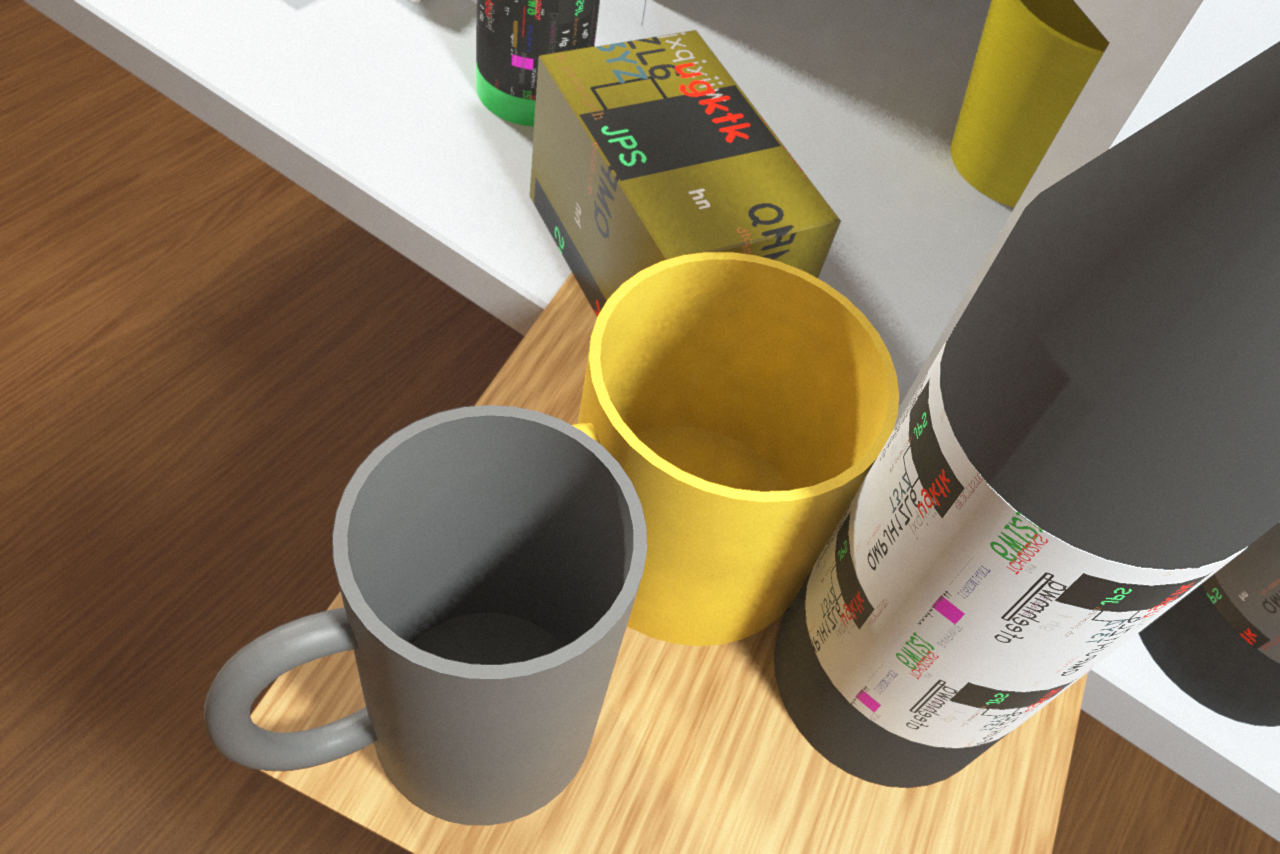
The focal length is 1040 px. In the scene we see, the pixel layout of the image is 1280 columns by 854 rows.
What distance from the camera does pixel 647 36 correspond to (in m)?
0.537

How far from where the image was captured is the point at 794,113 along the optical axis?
1.610 ft

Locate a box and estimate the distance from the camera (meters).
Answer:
[663, 165], 0.371 meters

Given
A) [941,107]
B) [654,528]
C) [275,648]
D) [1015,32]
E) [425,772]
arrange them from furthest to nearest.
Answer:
[941,107] > [1015,32] > [654,528] > [425,772] > [275,648]

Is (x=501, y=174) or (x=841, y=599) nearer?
(x=841, y=599)

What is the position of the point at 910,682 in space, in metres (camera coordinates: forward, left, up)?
(0.272, -0.071, -0.067)

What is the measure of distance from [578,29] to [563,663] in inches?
12.81

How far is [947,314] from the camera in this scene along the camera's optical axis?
428 mm

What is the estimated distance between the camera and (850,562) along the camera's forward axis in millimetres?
276

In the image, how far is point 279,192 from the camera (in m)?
1.475

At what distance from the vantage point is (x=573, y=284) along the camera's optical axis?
16.97 inches

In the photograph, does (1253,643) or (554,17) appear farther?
(554,17)

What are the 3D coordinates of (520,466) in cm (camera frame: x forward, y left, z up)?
(26.6, 3.1, -1.0)

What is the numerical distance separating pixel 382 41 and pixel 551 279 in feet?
0.564

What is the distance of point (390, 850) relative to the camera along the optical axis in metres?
0.999

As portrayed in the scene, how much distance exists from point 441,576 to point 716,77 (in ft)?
0.732

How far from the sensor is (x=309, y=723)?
1.030 feet

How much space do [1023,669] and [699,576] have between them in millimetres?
95
